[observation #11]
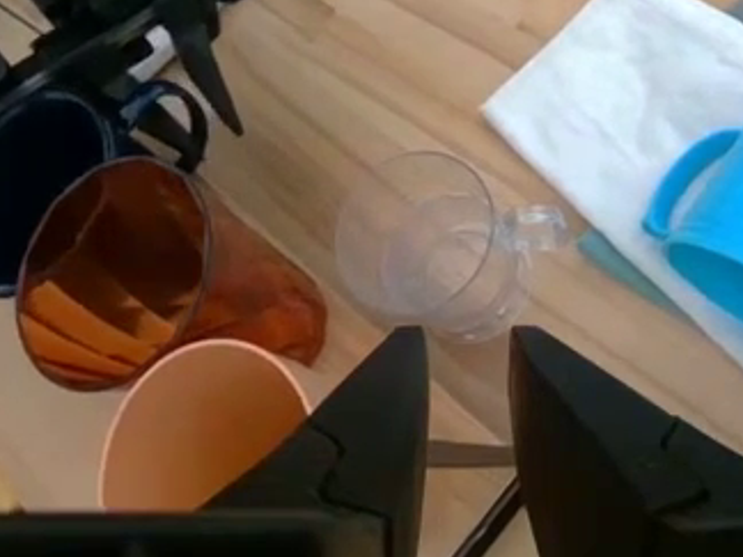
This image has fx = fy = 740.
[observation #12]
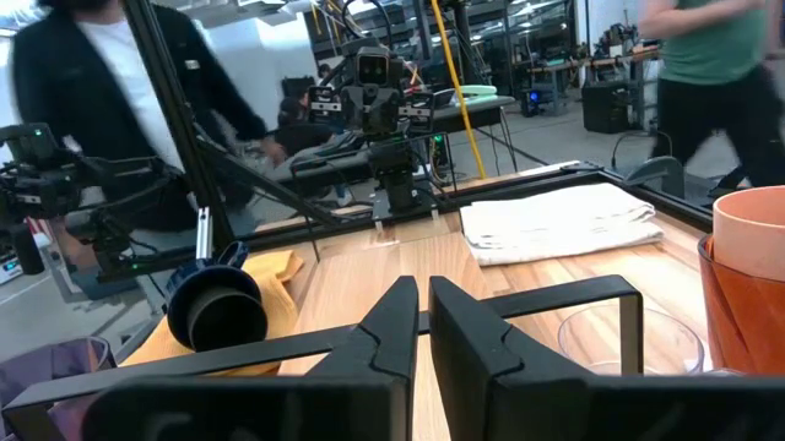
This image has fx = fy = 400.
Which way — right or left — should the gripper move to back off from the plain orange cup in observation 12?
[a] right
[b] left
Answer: b
